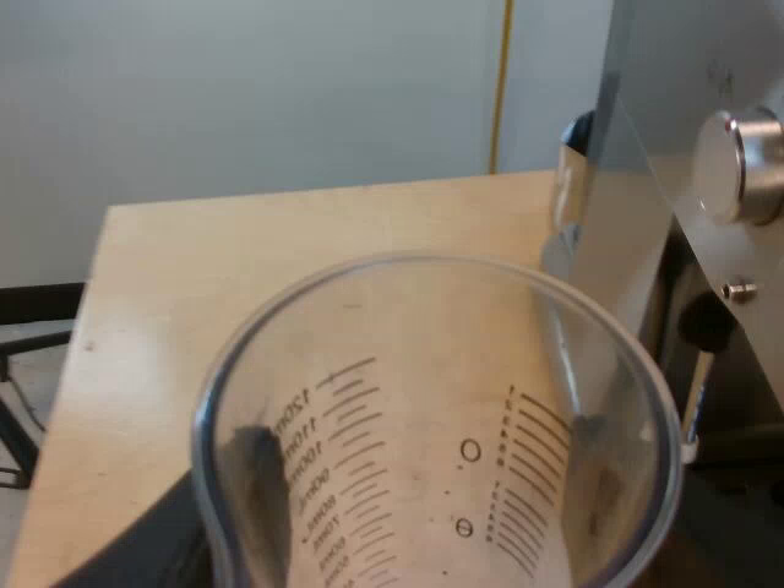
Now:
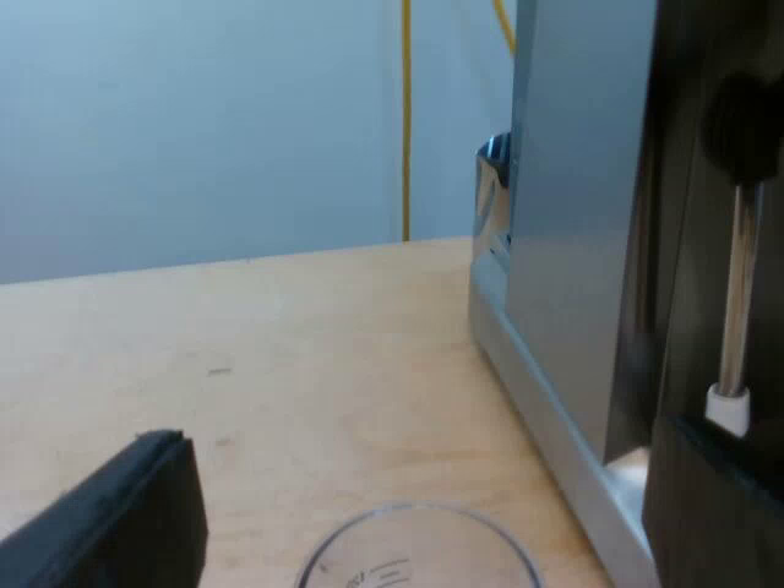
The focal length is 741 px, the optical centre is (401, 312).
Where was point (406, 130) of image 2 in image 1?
out of view
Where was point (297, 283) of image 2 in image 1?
[403, 215]
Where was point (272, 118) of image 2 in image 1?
out of view
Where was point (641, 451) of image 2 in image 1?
hidden
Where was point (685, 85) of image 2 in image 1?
[676, 280]
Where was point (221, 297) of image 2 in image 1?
[344, 225]
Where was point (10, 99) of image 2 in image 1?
out of view
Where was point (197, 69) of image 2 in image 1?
out of view
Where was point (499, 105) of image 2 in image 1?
out of view
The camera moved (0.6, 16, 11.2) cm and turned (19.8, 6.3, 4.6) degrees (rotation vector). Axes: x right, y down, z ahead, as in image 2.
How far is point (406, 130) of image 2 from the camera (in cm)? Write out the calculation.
In image 1: out of view, so can't triangulate
Depth ≈ 98.1 cm
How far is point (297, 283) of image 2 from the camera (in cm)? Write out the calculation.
In image 1: (403, 215)
Lens distortion: small
Without the rotation = (403, 215) rotated by (-19.8, -6.3, -4.6) degrees = (322, 478)
Disparity in y = 478 - 283 = 195 px
Pixels from centre = 478 - 312 = 166 px
Depth = (focal length × move down - pixels from centre × move ahead) / disparity = (741 × 16 - 166 × 11.2) / 195 = (11856 - 1859.2) / 195 = 9996.8 / 195 = 51.3 cm
